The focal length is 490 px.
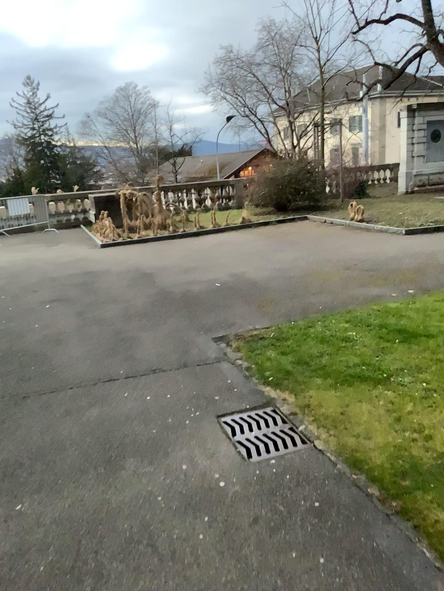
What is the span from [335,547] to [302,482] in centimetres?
42

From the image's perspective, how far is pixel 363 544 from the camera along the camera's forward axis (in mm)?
1962

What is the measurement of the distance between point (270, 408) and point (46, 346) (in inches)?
90.3

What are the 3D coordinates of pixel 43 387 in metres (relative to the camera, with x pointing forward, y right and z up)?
(3.57, -1.29, -0.72)

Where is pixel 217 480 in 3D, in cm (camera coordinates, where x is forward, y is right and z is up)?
(243, -2, -95)

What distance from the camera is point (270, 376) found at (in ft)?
11.7

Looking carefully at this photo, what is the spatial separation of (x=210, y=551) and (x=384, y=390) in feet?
5.31

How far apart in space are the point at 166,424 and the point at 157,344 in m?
1.43

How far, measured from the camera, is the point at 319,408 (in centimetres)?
301

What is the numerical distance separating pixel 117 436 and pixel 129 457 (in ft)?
0.79

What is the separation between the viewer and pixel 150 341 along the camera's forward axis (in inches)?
174

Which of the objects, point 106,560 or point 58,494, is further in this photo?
point 58,494

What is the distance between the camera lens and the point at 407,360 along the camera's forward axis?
3516mm

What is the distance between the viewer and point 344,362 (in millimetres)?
3602

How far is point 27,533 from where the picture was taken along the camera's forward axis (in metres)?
2.14

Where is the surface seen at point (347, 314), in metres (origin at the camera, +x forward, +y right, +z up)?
(4.67, 1.19, -0.24)

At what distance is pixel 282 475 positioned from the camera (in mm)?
2420

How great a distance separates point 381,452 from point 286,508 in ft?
2.05

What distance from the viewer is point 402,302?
488cm
